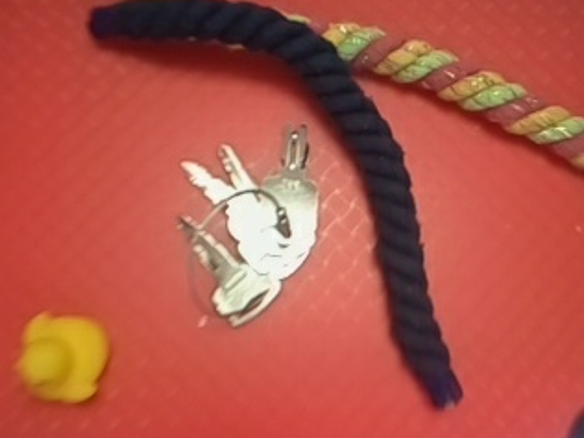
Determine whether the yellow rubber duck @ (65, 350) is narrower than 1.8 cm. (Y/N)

N

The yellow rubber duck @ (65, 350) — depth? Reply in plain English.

Along the camera's viewing axis, the yellow rubber duck @ (65, 350) is 8.5 in out.

